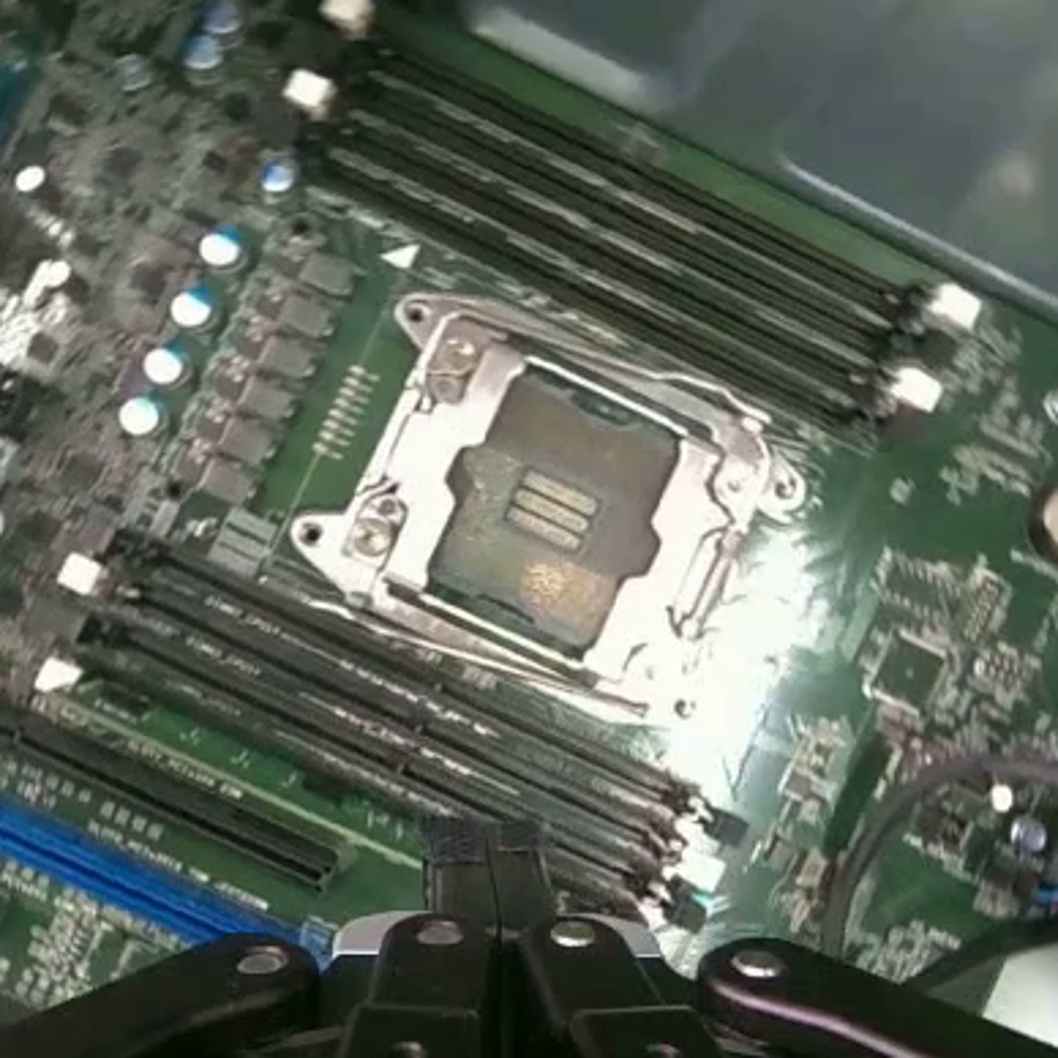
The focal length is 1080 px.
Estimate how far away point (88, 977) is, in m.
0.244
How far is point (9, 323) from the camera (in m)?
0.244
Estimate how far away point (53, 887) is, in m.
0.244
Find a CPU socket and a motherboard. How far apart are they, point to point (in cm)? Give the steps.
CPU socket: pixel (546, 516), depth ≈ 24.6 cm
Motherboard: pixel (470, 456), depth ≈ 24.5 cm
Difference in the image plane ≈ 2.2 cm
Depth difference = 24.6 − 24.5 = 0.1 cm
Total distance = √(difference in the image plane² + depth difference²) = √(2.2² + 0.1²) = 2.2 cm
